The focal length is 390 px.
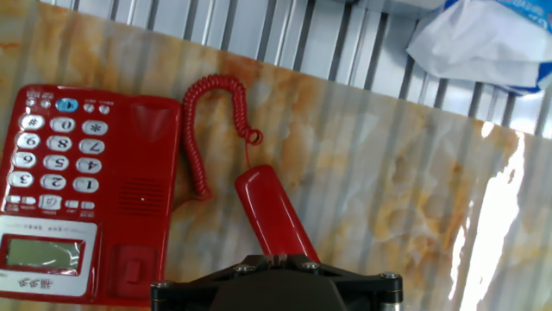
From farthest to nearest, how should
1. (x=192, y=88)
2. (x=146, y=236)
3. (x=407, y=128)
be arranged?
1. (x=407, y=128)
2. (x=192, y=88)
3. (x=146, y=236)

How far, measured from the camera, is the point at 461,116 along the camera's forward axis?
43.2 cm

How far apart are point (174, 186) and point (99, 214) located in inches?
3.10

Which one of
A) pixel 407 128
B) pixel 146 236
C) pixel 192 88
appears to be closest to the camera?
pixel 146 236

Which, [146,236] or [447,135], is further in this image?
[447,135]

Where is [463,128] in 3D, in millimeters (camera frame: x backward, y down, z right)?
(-433, -36, 204)

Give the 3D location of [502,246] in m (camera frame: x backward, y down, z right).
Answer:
(-0.445, 0.097, 0.254)

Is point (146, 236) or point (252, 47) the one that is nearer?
point (146, 236)

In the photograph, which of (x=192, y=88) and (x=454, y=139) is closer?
(x=192, y=88)

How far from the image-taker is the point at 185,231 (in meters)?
0.425

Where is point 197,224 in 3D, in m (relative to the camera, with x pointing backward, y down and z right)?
(-0.425, 0.069, -0.090)

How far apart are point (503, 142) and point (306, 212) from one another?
0.233 metres

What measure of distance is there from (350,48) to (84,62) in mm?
281

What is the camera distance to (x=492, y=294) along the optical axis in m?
0.448

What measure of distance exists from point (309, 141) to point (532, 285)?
31.0 cm

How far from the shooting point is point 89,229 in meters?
0.367

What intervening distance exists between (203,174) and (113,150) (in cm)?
9.0

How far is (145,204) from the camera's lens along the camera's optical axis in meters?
0.379

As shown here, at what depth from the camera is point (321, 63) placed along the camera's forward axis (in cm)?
42.1

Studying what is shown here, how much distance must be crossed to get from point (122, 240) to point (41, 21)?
24.3 centimetres

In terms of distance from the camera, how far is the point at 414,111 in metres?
0.429

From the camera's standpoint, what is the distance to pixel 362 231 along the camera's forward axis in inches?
17.12

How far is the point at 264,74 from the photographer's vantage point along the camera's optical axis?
418mm
